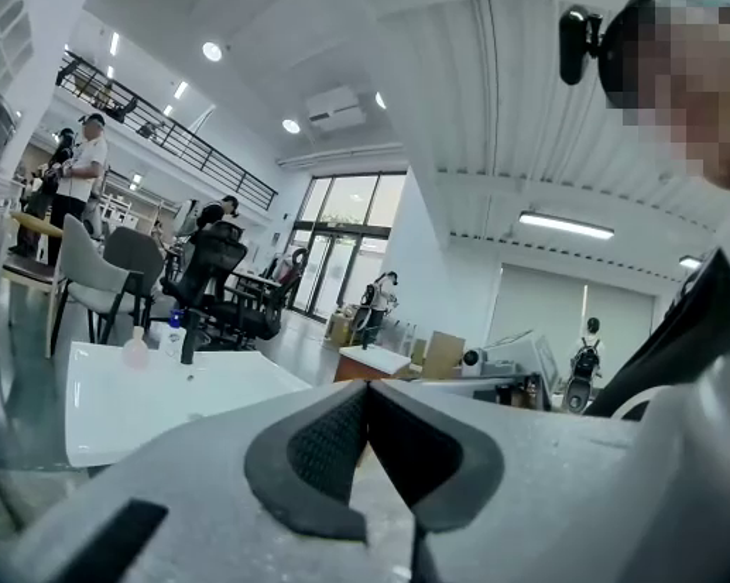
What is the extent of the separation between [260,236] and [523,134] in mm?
7257

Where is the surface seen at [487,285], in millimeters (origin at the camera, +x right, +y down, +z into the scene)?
(2355, -85, 3751)

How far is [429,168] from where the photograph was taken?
2105 millimetres

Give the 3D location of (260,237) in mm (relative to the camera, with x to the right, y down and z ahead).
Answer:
(-3536, -1783, 6624)

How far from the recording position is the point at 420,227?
4413mm

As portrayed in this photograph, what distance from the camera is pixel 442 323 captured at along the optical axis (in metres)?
3.94

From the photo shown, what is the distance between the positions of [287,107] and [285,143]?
173.6cm

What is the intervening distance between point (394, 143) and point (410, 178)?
3.246ft

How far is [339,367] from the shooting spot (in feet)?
4.88

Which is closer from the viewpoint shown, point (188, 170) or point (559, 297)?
point (559, 297)

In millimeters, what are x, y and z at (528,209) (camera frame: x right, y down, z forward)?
(2257, -1096, 2368)

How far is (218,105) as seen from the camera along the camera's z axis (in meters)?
3.91

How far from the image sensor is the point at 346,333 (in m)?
3.94

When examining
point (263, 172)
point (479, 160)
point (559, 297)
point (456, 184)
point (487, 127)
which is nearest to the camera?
point (487, 127)

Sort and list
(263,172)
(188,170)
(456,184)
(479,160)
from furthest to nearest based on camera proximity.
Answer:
(263,172)
(188,170)
(456,184)
(479,160)

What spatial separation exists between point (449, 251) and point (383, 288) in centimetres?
166.6

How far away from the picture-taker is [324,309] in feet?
18.07

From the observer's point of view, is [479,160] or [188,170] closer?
[479,160]

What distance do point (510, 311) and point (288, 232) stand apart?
6.39 metres

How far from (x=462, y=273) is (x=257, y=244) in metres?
6.16

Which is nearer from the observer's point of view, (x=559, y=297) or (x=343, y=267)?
(x=559, y=297)

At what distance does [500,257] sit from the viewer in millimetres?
3720

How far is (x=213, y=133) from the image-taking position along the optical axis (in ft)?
13.71
